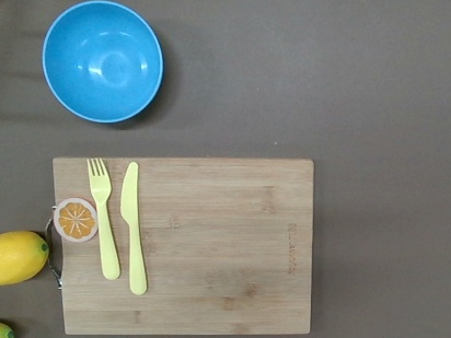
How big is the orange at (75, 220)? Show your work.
Real span ≈ 5.7 cm
Edge pixels: (75, 198), (75, 242)
Apparent span = 242 - 198 = 44 px
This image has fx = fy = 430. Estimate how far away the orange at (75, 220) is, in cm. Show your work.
Depth = focal length × real span / apparent span = 430 × 5.7 / 44 = 55.7 cm
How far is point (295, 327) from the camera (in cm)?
57.7
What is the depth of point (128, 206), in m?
0.541
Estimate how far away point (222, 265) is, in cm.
56.1
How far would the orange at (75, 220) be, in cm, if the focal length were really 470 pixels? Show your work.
Depth = focal length × real span / apparent span = 470 × 5.7 / 44 = 60.9 cm
